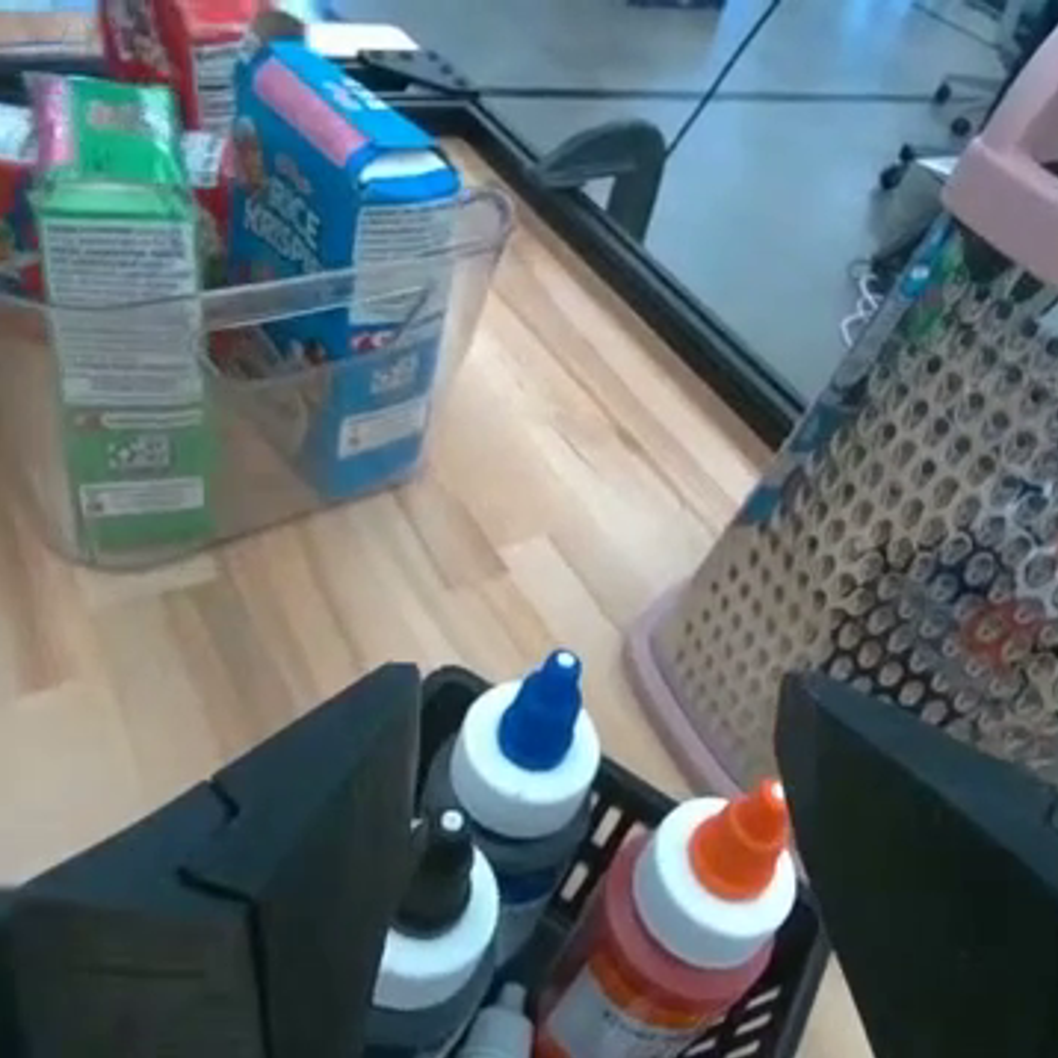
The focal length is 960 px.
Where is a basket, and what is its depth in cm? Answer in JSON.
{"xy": [294, 438], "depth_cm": 31.4}
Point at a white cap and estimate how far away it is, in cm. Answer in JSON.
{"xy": [707, 929], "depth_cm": 16.6}
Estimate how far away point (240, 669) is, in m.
0.295
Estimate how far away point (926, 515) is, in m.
0.227
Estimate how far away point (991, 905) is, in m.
0.066
